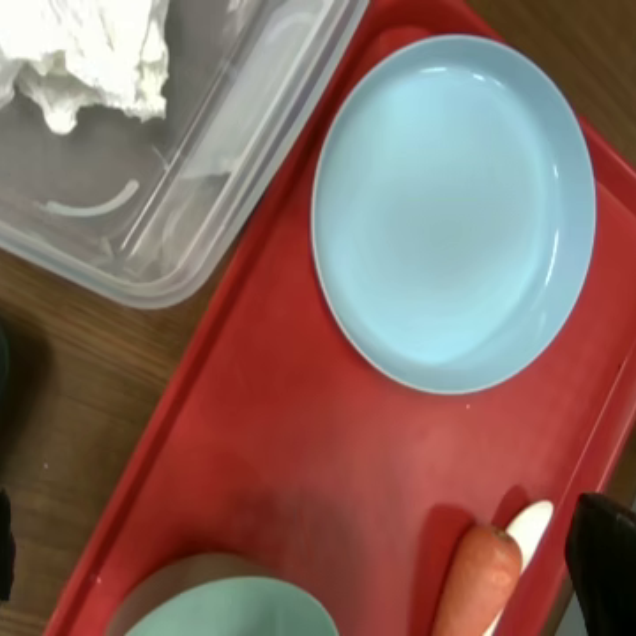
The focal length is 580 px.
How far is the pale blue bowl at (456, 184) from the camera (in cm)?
30.5
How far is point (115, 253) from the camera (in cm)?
24.9
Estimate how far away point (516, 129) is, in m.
0.327
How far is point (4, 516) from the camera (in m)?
0.094
